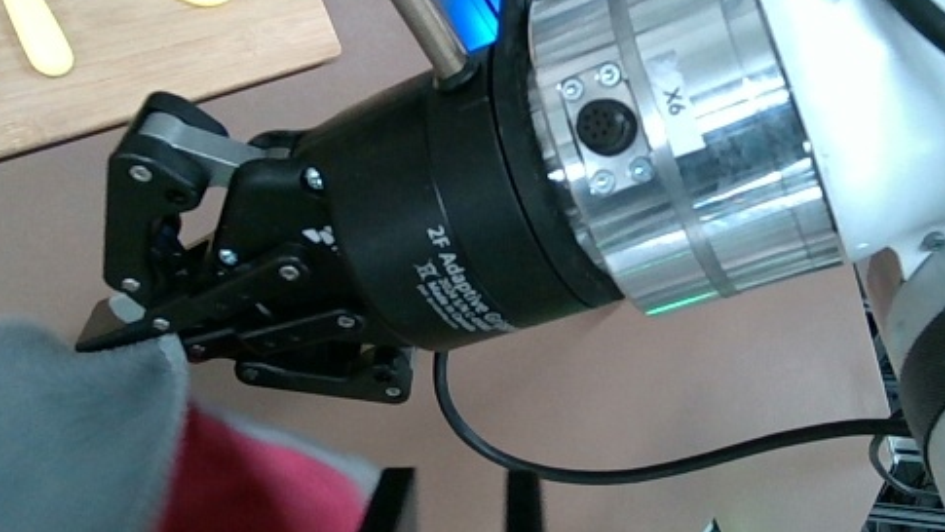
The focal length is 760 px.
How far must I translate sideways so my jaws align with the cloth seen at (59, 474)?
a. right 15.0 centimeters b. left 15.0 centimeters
b
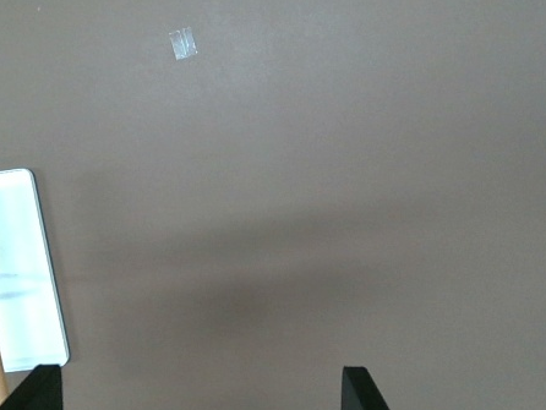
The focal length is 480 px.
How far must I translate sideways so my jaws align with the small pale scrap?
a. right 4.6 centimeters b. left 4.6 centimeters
b
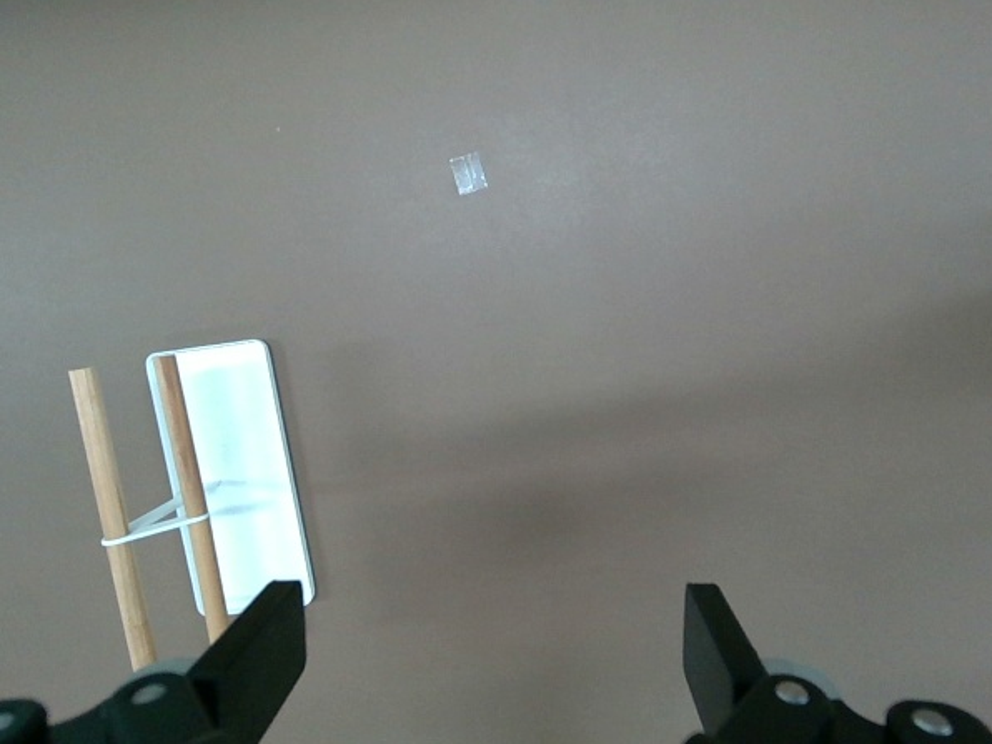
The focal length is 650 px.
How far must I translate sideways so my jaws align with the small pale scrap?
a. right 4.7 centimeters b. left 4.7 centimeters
b
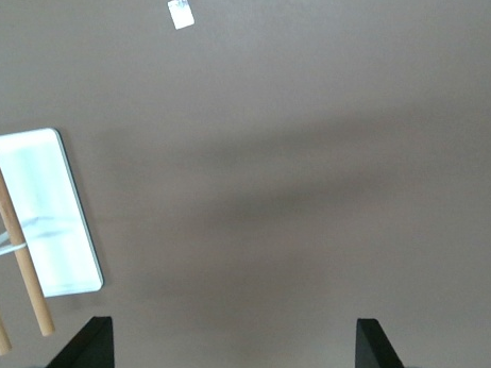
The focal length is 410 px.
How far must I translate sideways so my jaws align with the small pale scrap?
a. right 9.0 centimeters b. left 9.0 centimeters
b
